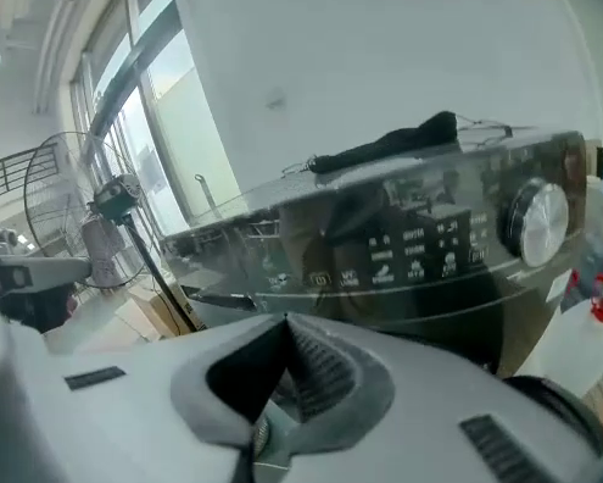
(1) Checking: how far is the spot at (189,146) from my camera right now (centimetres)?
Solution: Somewhere near 127.1 centimetres.
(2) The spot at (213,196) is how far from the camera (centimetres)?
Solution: Estimated at 143.8 centimetres.
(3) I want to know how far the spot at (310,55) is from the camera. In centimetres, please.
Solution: Close to 58.0 centimetres.
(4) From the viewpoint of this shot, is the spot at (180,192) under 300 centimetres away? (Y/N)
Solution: Y.
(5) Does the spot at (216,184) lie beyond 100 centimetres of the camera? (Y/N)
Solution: Y.
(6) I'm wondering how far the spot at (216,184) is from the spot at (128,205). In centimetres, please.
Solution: Somewhere around 84.4 centimetres.
